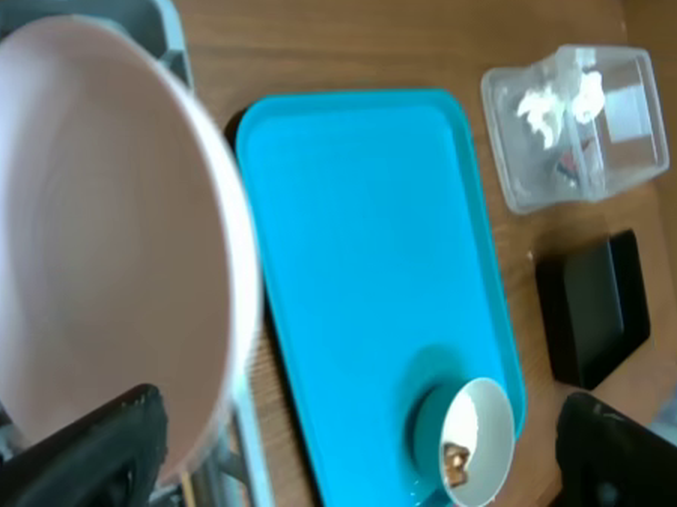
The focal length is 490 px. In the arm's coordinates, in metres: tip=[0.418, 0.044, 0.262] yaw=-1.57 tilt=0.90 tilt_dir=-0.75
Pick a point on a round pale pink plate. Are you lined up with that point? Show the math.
Round pale pink plate: pixel (107, 261)
Where the gripper would land if lowered straight down: (146, 360)
Offset right in the picture ≈ -0.013 m
Offset up in the picture ≈ 0.040 m
Picture right, in the arm's axes = (cos(yaw), sin(yaw)) = (cos(-1.57), sin(-1.57)) = (0.001, -1.000)
Picture up, in the arm's axes = (-sin(yaw), cos(yaw)) = (1.000, 0.001)
Move = offset right × picture right + offset up × picture up = -0.013 × (0.001, -1.000) + 0.040 × (1.000, 0.001) = (0.040, 0.013) m
New position = tip + move = (0.418, 0.044) + (0.040, 0.013) = (0.458, 0.057) m
Distance to move = √(0.040² + 0.013²) = 0.042 m
Lined up (within 0.02 m)? 0.042 ≥ 0.02, so no
